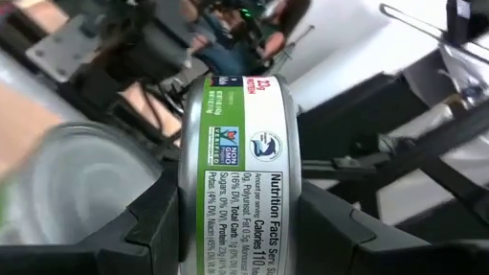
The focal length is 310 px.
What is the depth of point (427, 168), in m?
0.43
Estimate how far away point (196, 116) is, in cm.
9.2
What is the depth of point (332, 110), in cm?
306.0
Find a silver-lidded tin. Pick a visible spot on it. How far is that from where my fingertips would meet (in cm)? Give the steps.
Where the fingertips would meet: pixel (227, 185), depth ≈ 11.0 cm
Silver-lidded tin: pixel (239, 167), depth ≈ 8.4 cm
Forward = object depth - fingertip depth = 8.4 - 11.0 = -2.6 cm
Right of the fingertips ≈ 0.1 cm
Down from the fingertips ≈ -0.9 cm
Distance = √(forward² + right² + down²) = √((-2.6)² + 0.1² + (-0.9)²) = 2.8 cm
